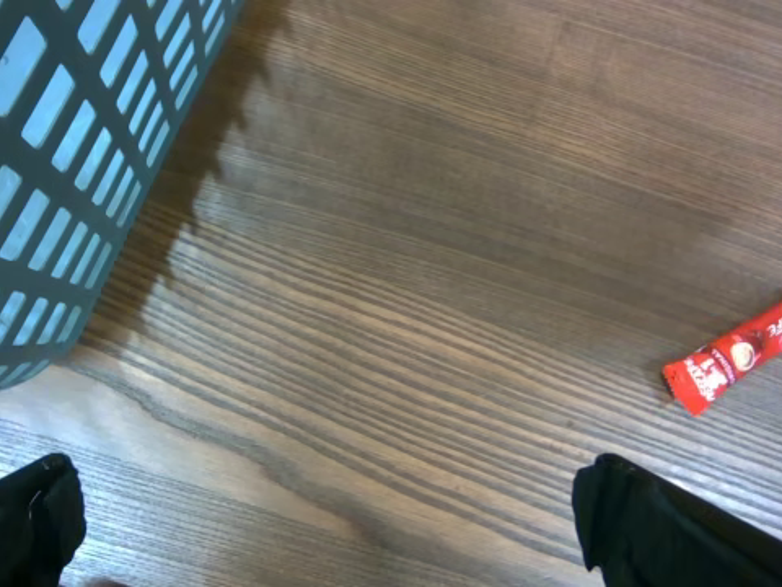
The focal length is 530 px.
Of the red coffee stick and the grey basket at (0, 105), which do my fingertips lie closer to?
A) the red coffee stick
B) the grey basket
B
